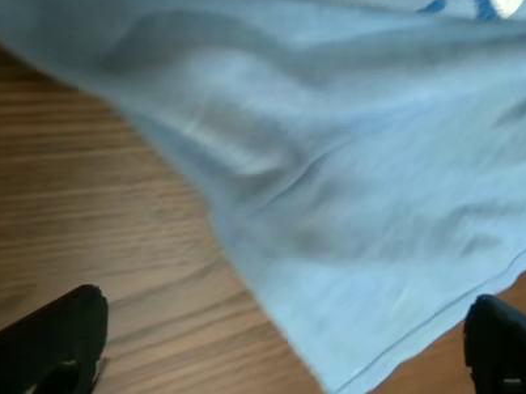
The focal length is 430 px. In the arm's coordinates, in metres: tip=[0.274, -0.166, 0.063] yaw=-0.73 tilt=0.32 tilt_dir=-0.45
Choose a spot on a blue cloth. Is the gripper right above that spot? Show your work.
Blue cloth: pixel (390, 139)
Where the gripper would land: (226, 180)
Offset right in the picture ≈ 0.069 m
Offset up in the picture ≈ 0.010 m
Picture right, in the arm's axes = (cos(yaw), sin(yaw)) = (cos(-0.73), sin(-0.73)) = (0.745, -0.667)
Picture up, in the arm's axes = (-sin(yaw), cos(yaw)) = (0.667, 0.745)
Move = offset right · picture right + offset up · picture up = 0.069 · (0.745, -0.667) + 0.010 · (0.667, 0.745) = (0.058, -0.039) m
New position = tip + move = (0.274, -0.166) + (0.058, -0.039) = (0.332, -0.205) m
Distance to move = √(0.058² + (-0.039)²) = 0.070 m
Lined up (within 0.02 m)? 0.070 ≥ 0.02, so no
